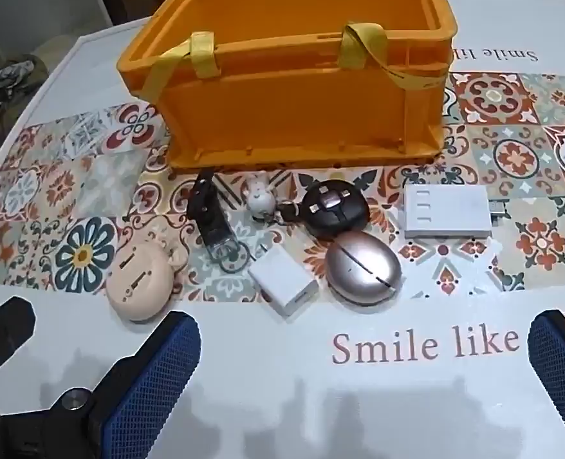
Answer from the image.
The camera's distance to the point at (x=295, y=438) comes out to 10 in.
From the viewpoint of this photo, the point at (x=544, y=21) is 18 in away.
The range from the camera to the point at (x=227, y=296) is 13 in.
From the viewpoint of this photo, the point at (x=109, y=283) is 13 in away.
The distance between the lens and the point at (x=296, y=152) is 15 in.
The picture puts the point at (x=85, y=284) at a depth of 15 in.
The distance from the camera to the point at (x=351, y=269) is 12 in.
